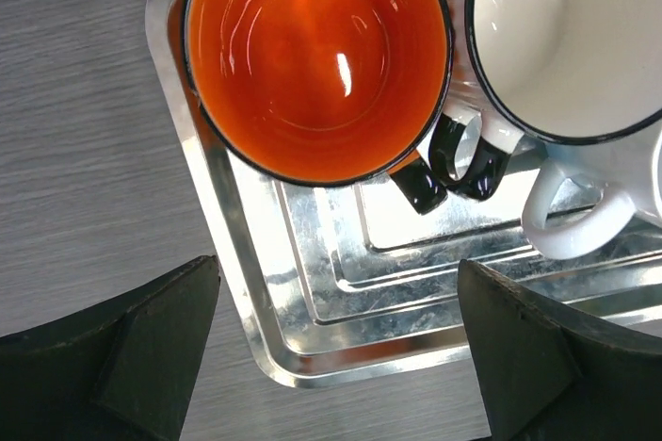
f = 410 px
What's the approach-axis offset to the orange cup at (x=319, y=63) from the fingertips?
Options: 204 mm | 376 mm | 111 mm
111 mm

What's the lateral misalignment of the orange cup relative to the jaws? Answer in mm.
left: 10 mm

